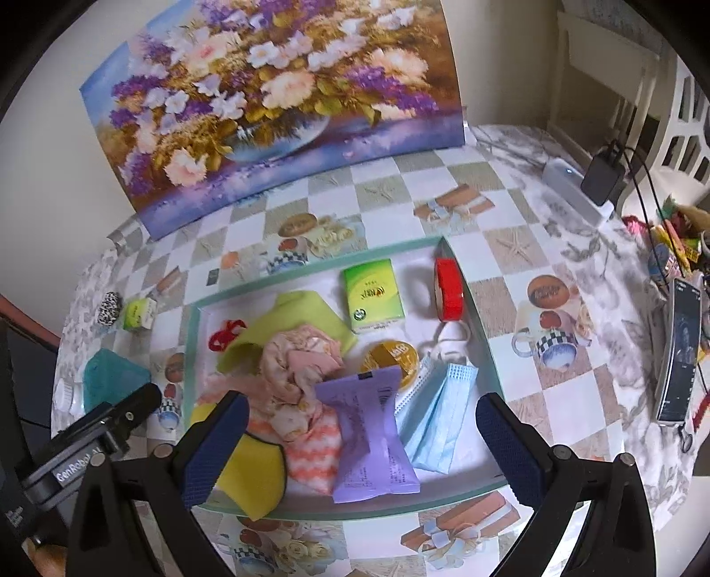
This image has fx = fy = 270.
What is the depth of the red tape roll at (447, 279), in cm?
22.3
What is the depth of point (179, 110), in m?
0.258
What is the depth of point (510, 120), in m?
0.378
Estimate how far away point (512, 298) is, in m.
0.244
